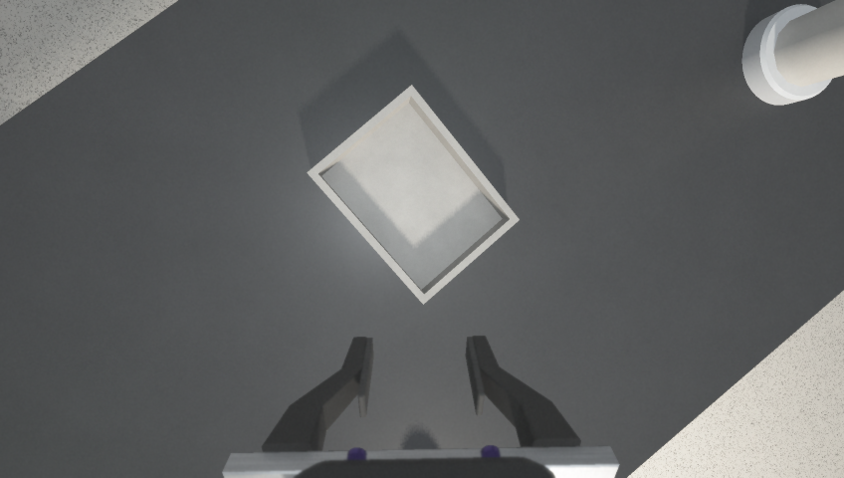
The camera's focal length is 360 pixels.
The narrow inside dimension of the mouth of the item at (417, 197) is 10 centimeters.
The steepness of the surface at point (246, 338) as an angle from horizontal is 0°.
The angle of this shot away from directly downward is 8°.
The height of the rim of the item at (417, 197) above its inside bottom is 2 centimeters.
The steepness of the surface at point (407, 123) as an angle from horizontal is 0°.
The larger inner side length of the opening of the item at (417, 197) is 13 centimeters.
